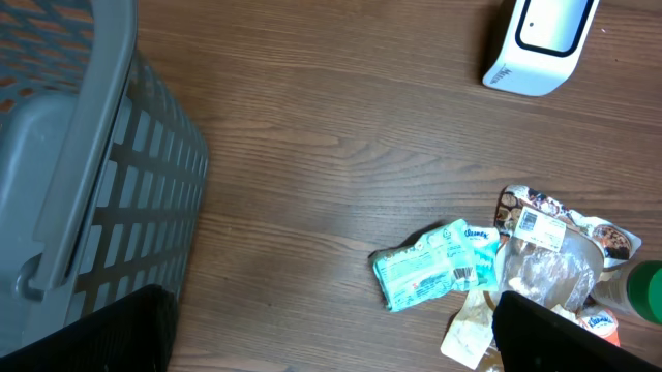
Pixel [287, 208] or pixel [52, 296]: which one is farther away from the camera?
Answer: pixel [287, 208]
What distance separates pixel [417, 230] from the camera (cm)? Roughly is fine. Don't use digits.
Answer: forty-two centimetres
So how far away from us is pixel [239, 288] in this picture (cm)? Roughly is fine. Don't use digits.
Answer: forty centimetres
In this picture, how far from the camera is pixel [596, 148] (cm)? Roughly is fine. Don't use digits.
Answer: forty-four centimetres
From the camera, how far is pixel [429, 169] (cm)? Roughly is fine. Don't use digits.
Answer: forty-three centimetres
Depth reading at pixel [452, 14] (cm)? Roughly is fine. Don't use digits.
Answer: forty-five centimetres
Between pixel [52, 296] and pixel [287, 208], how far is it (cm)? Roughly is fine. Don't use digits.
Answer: twenty-seven centimetres
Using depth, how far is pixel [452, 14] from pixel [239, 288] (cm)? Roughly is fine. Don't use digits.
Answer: forty-five centimetres
